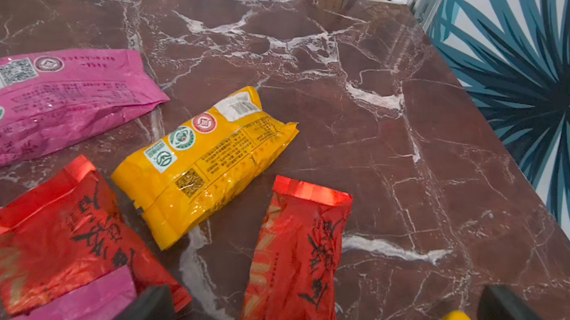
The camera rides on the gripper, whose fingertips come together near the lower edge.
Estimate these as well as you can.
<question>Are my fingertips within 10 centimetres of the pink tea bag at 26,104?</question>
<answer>No.</answer>
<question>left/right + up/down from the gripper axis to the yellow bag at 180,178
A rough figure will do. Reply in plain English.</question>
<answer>To line the gripper up with the yellow bag at 180,178 in its own frame, it should move 9 centimetres left and 3 centimetres down.</answer>
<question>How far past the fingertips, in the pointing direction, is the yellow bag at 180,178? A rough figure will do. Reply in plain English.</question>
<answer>Along the gripper's pointing direction, the yellow bag at 180,178 lies ahead of the fingertips by 9 centimetres.</answer>
